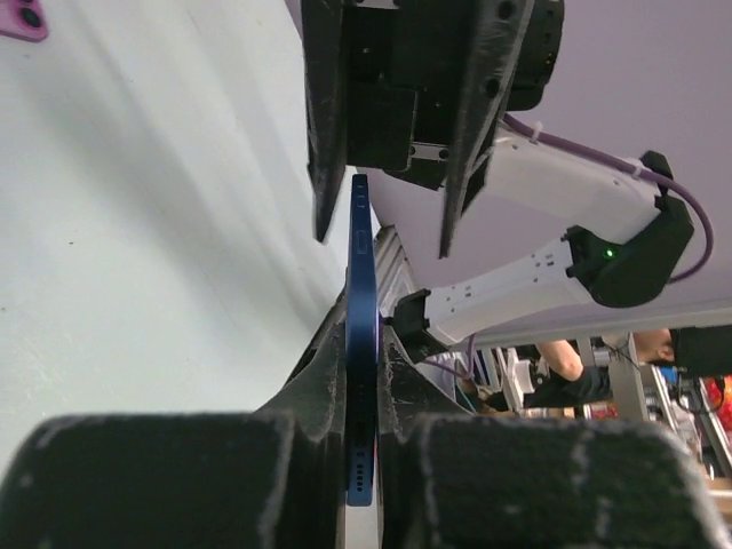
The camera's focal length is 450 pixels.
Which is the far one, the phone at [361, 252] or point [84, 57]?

point [84, 57]

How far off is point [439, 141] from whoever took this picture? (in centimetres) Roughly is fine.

26 cm

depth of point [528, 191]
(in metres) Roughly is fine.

0.38 m

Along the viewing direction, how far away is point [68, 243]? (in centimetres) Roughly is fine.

33 cm

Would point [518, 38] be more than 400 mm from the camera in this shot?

nope

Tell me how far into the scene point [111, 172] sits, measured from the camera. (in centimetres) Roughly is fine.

37 cm

